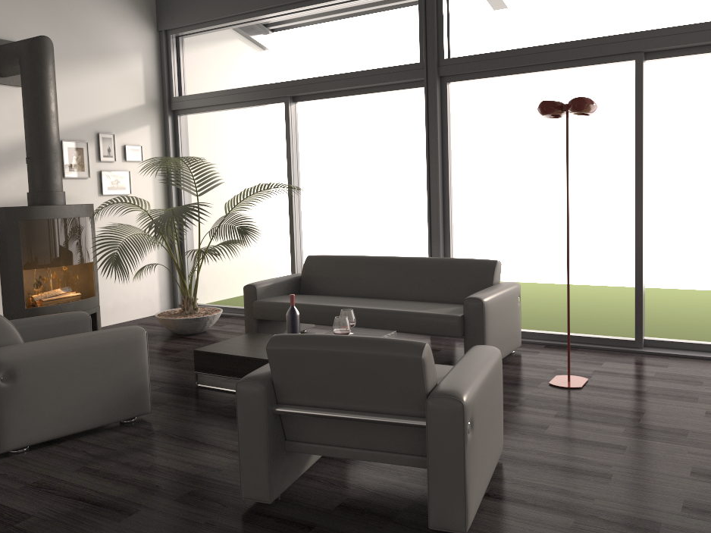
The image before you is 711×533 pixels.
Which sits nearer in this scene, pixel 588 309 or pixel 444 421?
pixel 444 421

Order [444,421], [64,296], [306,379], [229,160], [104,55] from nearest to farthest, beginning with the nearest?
[444,421] → [306,379] → [64,296] → [104,55] → [229,160]

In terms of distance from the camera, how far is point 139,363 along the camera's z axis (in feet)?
12.5

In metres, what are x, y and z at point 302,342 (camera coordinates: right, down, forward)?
(-0.20, 0.29, 2.61)

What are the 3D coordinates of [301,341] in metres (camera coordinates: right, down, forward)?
(-0.21, 0.29, 2.61)

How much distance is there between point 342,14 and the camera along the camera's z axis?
26.5ft

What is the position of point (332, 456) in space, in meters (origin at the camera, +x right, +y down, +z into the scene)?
(-0.09, 0.77, 2.75)

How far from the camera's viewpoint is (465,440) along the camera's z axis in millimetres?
2404

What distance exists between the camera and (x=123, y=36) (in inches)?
269

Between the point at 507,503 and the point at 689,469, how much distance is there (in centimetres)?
90

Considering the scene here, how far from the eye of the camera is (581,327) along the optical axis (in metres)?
5.99

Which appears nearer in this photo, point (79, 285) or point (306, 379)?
point (306, 379)

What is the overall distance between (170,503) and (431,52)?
166 inches

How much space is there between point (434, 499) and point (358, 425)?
1.31 ft

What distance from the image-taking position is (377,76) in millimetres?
5932

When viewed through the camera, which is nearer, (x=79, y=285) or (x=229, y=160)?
(x=79, y=285)

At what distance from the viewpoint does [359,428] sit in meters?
2.66

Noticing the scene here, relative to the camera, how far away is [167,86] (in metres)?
7.23

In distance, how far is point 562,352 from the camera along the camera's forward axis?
5.15 metres

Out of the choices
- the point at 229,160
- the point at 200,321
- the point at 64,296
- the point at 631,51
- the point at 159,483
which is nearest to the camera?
the point at 159,483

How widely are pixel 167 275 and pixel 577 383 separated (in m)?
4.76

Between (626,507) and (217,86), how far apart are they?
6.78 m

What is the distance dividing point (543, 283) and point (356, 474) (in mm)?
6205
